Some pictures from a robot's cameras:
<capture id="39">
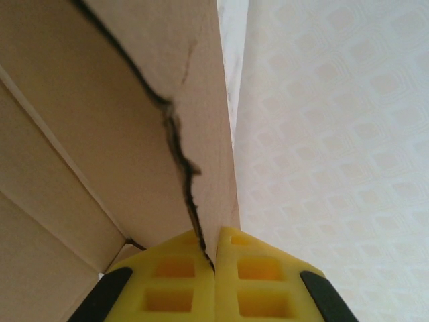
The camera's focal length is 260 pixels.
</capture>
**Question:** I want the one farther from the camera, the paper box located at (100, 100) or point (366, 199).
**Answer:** Point (366, 199).

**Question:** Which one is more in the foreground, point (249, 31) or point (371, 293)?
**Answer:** Point (249, 31).

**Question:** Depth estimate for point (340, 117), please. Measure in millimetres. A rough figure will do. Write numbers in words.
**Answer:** Three hundred sixty-four millimetres.

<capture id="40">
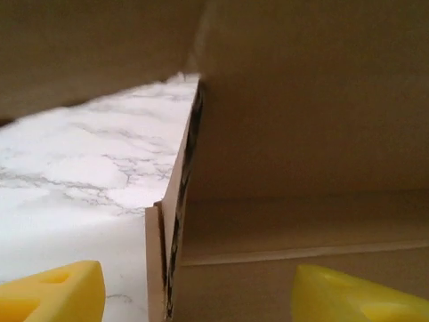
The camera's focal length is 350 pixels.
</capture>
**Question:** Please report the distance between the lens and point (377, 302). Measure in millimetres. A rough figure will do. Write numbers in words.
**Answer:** Seventy-two millimetres.

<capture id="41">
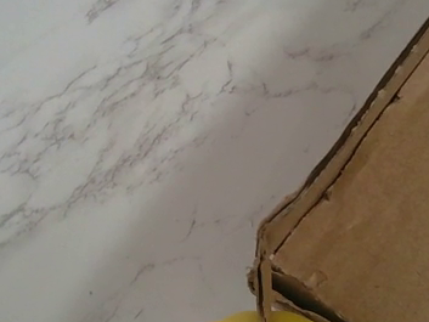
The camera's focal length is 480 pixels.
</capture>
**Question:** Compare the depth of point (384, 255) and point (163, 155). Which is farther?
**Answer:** Point (163, 155).

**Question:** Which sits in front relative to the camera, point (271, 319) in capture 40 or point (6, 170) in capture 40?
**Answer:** Point (271, 319) in capture 40.

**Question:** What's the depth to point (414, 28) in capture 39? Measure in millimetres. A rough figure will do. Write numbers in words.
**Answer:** Two hundred eighty millimetres.

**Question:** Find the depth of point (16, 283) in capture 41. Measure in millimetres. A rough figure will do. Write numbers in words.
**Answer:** Three hundred twenty-four millimetres.

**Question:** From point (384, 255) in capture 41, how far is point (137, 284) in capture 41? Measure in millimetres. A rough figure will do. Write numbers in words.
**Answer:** Two hundred fifteen millimetres.

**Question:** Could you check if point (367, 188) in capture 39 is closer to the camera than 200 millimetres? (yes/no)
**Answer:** No.

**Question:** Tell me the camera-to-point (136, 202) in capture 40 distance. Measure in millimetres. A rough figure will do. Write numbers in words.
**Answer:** Two hundred eighty-one millimetres.

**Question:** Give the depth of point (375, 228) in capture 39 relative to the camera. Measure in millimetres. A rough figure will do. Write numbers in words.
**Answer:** Four hundred one millimetres.

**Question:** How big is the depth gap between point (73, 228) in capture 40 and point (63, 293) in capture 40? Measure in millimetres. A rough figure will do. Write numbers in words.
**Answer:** One hundred eighty millimetres.

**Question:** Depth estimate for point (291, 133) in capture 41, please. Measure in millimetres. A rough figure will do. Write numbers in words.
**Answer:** Three hundred seventeen millimetres.

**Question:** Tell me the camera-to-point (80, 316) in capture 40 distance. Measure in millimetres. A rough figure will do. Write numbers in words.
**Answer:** Seventy-six millimetres.

